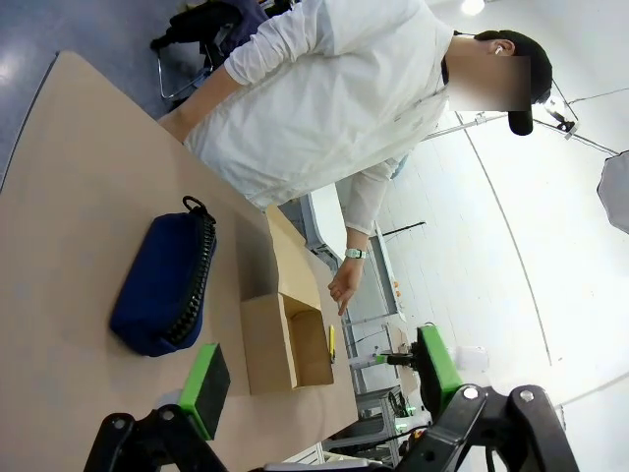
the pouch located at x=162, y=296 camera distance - 15.0 in
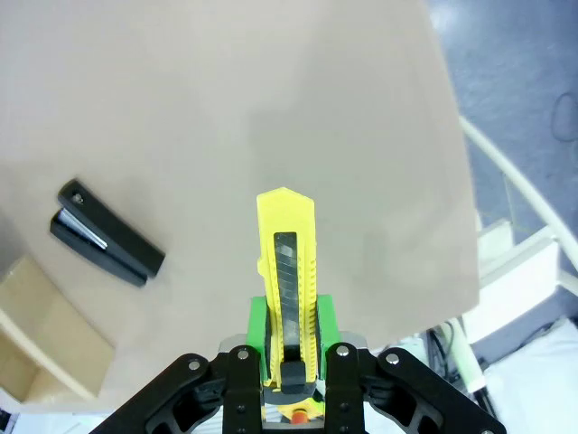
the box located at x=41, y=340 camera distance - 10.9 in
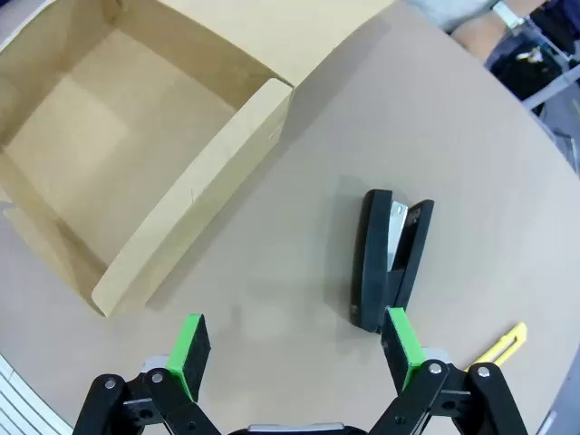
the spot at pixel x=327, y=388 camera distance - 10.0 in
